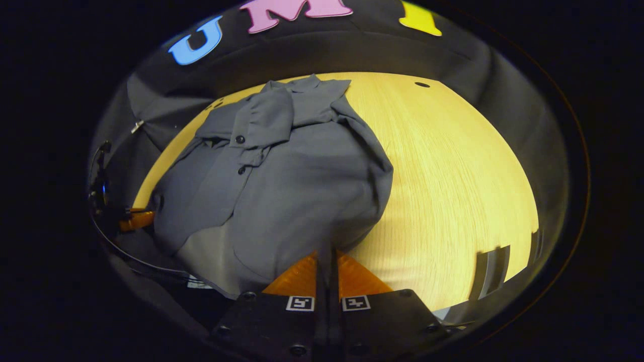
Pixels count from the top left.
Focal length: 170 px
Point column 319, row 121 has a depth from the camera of 25.9 cm.
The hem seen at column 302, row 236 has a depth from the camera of 15.1 cm.
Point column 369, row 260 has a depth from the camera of 13.2 cm.
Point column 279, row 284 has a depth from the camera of 8.2 cm.
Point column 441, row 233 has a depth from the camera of 13.0 cm.
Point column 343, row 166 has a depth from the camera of 19.3 cm.
